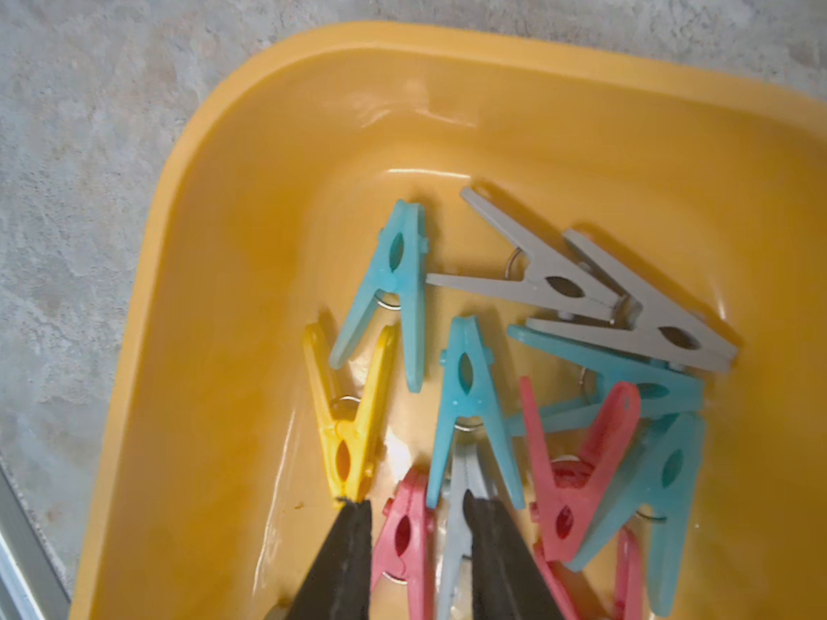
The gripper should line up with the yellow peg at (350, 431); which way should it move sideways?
left
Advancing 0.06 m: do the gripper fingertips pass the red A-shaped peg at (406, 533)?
yes
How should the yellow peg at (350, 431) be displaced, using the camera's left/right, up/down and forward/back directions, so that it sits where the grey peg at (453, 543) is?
0.032 m right, 0.030 m down and 0.006 m back
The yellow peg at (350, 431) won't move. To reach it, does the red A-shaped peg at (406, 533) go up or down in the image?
up
